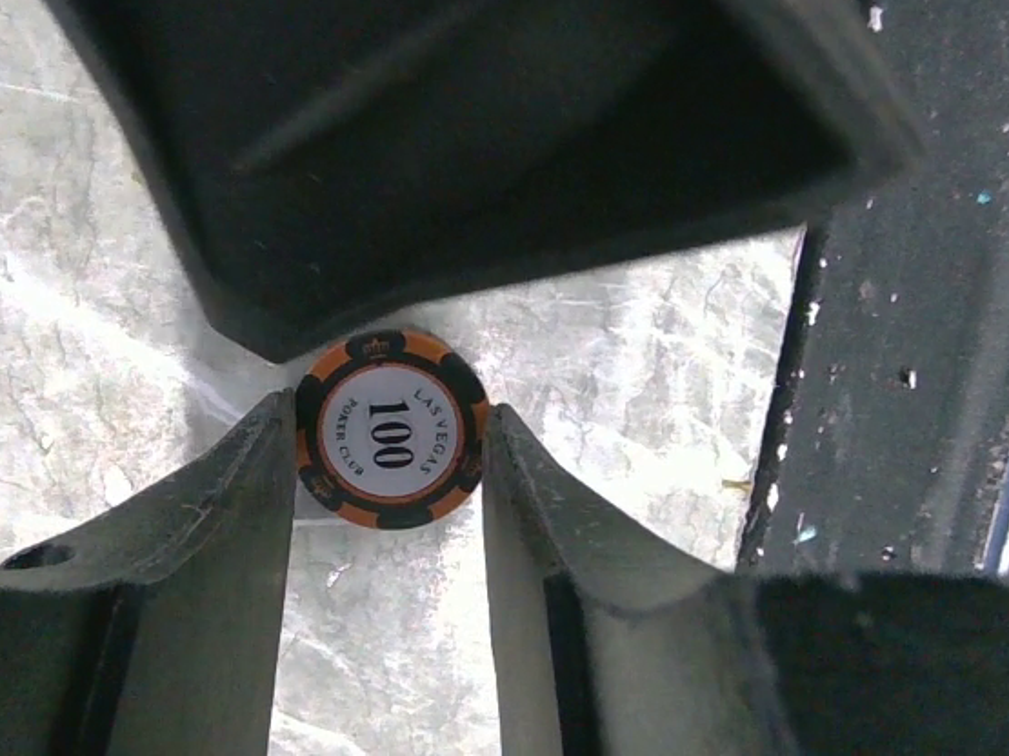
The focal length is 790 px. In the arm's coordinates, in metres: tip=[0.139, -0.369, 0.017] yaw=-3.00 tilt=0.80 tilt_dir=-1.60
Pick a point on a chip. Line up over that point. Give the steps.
Chip: at (388, 393)
Going straight down, the gripper lands at: (394, 416)
Error right in the picture ≈ 0.000 m
Error up in the picture ≈ 0.004 m
Picture right, in the arm's axes = (cos(yaw), sin(yaw)) = (cos(-3.00), sin(-3.00)) = (-0.990, -0.141)
Picture up, in the arm's axes = (-sin(yaw), cos(yaw)) = (0.141, -0.990)
Move = error right × picture right + error up × picture up = 0.000 × (-0.990, -0.141) + 0.004 × (0.141, -0.990) = (0.001, -0.004) m
Goal = tip + move = (0.139, -0.369) + (0.001, -0.004) = (0.140, -0.373) m
Distance to move = √(0.001² + (-0.004)²) = 0.004 m
Lined up to begin with (within 0.02 m)? 0.004 < 0.02, so yes
